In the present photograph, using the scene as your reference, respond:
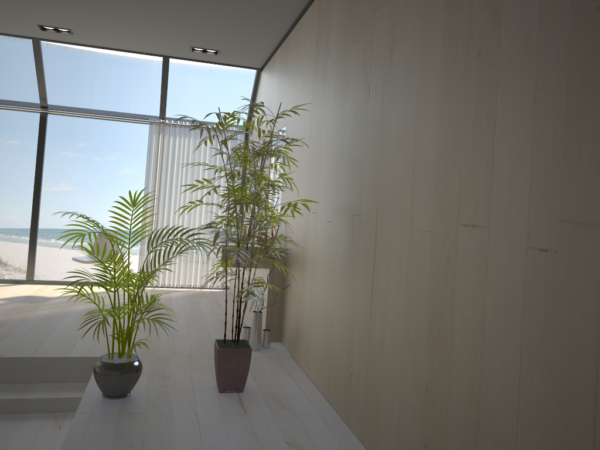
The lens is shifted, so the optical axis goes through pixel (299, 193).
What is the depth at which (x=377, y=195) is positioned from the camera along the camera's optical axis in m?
2.53

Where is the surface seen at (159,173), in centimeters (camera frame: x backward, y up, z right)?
(-646, 25, -175)

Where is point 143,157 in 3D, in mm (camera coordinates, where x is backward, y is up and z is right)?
(-16376, 1154, -4930)

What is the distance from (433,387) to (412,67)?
1.31 metres

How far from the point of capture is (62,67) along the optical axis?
615 inches

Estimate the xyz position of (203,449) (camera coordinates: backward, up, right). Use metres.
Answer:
(-2.31, -1.14, -0.43)

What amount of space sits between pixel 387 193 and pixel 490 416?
43.5 inches

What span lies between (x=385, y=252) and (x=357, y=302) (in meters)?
0.43

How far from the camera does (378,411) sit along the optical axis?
2343 mm

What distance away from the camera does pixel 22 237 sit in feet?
49.6

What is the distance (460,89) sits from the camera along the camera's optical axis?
1875 millimetres

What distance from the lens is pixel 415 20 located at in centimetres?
228

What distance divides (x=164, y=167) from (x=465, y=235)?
5259 mm

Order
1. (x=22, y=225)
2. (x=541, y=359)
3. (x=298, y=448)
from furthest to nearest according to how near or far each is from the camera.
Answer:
1. (x=22, y=225)
2. (x=298, y=448)
3. (x=541, y=359)

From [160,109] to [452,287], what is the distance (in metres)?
5.33

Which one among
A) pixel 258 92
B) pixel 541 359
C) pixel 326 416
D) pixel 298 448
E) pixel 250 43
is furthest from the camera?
pixel 258 92

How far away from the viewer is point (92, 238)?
15.9 m

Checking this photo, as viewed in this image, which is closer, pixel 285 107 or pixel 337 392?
pixel 337 392

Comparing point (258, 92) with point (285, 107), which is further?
point (258, 92)

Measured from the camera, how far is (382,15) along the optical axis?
264 centimetres

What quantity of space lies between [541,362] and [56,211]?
16.2 metres

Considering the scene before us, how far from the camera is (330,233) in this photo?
10.5ft
